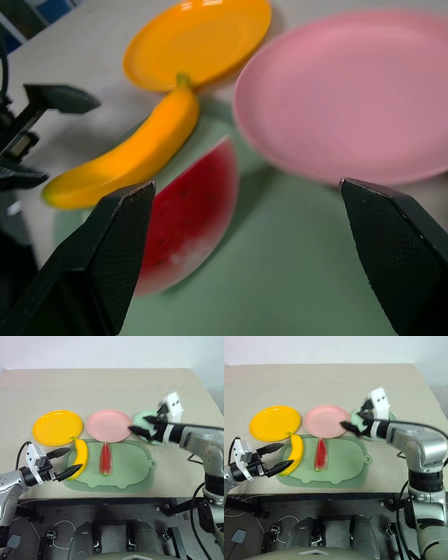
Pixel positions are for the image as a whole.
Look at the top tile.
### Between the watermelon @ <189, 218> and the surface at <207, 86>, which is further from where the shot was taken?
The surface at <207, 86>, I'd say.

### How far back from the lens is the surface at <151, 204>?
0.099 m or so.

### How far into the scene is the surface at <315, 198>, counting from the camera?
That's 0.199 m.

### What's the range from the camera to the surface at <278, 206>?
It's about 0.206 m away.

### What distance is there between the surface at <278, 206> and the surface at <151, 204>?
Close to 0.127 m.

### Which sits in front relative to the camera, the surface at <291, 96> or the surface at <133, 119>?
The surface at <291, 96>, it seems.

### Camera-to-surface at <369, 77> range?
The depth is 0.239 m.

